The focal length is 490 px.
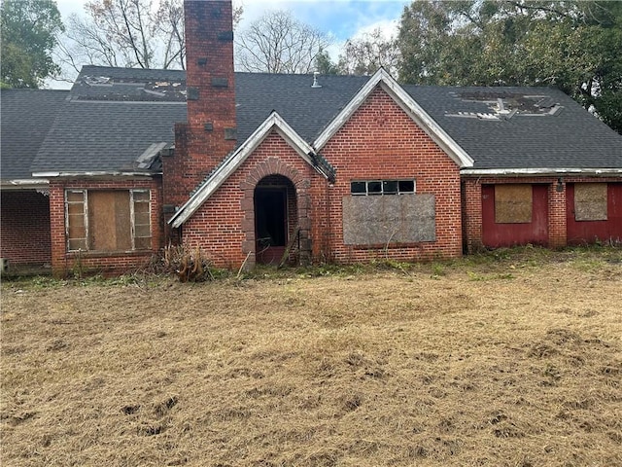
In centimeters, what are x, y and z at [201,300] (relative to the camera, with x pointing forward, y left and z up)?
(916, 206, -125)

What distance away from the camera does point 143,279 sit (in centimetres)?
1178

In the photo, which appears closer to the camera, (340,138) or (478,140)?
(340,138)

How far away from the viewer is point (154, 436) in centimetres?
390

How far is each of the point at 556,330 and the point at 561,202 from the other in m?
11.1

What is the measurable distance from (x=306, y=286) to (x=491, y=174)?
8063 millimetres

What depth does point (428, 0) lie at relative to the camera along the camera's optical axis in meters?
31.8

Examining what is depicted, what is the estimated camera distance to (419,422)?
402 centimetres

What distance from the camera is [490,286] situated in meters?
9.96

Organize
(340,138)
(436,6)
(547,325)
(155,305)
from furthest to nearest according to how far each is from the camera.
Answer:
(436,6), (340,138), (155,305), (547,325)

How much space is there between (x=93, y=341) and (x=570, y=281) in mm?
9231

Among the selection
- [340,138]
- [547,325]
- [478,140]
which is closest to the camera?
[547,325]

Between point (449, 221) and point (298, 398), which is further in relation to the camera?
point (449, 221)

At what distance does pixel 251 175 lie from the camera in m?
12.4

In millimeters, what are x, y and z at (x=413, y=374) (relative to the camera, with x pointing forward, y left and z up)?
(5047, -1064, -1457)

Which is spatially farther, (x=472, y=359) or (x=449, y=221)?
(x=449, y=221)

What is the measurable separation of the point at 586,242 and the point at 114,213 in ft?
49.0

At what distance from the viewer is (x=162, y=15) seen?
33.8 m

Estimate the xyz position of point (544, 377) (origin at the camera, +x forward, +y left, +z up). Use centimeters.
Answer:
(489, -235, -145)

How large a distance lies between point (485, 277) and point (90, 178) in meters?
10.3

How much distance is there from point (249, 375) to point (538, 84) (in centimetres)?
2448

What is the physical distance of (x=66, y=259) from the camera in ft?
42.4

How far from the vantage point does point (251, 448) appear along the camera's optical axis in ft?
12.2
